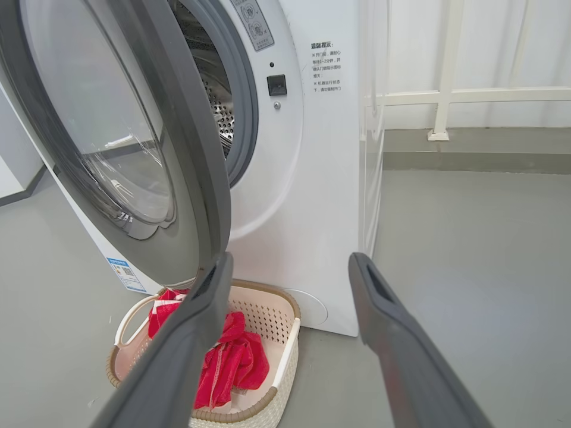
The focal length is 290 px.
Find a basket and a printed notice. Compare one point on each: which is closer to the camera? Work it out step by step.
Basket: at (269, 307), depth ≈ 56.9 cm
Printed notice: at (325, 52), depth ≈ 29.9 cm
Compare the depths: 29.9 < 56.9
Closer: printed notice
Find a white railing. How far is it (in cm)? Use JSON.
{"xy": [544, 94], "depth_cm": 101.0}
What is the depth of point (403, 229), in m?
0.870
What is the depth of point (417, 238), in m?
0.830
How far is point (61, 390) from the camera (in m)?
0.613
